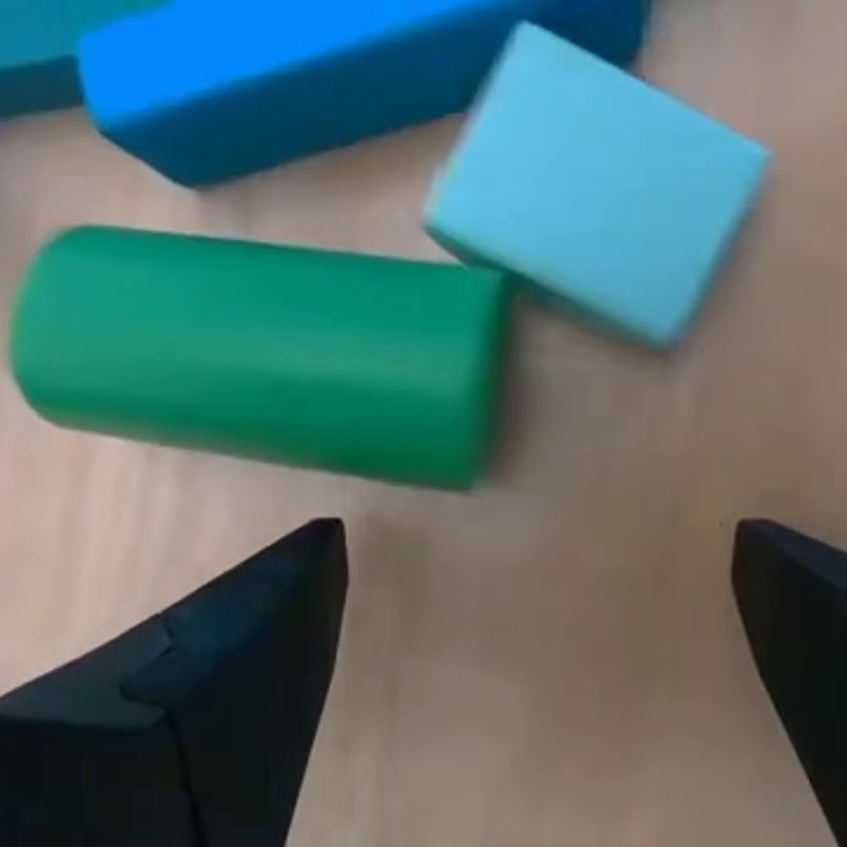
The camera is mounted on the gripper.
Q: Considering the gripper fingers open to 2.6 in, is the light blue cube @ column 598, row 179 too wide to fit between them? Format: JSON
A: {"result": false}
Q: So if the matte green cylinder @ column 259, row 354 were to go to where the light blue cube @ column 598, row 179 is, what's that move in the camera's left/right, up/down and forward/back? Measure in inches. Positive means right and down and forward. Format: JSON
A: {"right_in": 1.7, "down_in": -0.9, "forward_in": 0.2}
